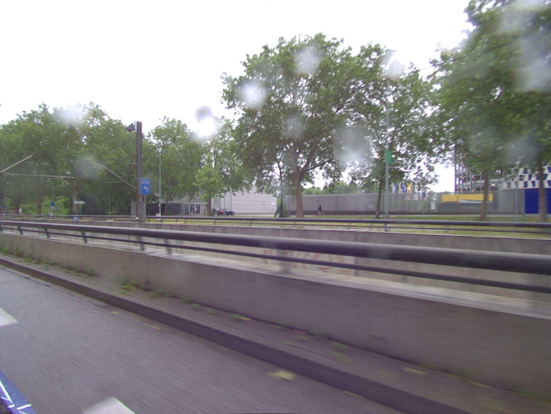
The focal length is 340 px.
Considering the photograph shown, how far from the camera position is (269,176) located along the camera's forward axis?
1749 inches

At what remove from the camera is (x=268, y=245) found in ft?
46.6

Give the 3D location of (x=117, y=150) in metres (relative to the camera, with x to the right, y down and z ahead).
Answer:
(-28.03, -9.66, 60.27)

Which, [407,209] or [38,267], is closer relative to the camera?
[38,267]

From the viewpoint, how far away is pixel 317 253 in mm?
12742

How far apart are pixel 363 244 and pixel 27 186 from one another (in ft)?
276

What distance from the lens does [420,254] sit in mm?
10504

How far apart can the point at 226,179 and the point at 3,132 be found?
47.0 m

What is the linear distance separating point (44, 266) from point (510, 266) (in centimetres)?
1161

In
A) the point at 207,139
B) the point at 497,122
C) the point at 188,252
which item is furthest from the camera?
the point at 207,139

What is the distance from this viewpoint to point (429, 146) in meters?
40.6

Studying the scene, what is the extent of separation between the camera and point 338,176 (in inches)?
1853

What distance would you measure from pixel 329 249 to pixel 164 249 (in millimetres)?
10424

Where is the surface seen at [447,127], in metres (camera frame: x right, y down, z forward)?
(16.44, -7.32, 33.08)

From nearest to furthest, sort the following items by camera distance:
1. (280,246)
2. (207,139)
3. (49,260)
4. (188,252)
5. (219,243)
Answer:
(49,260) → (280,246) → (219,243) → (188,252) → (207,139)

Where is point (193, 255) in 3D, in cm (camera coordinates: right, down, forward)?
(-414, 235, 1726)

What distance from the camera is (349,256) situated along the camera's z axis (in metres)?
12.0

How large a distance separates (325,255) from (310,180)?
1439 inches

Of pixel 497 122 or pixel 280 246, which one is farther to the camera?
pixel 497 122

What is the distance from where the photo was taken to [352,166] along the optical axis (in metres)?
45.0

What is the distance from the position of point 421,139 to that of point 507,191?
14543 millimetres

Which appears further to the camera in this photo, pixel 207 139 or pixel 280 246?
pixel 207 139

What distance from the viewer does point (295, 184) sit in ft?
161
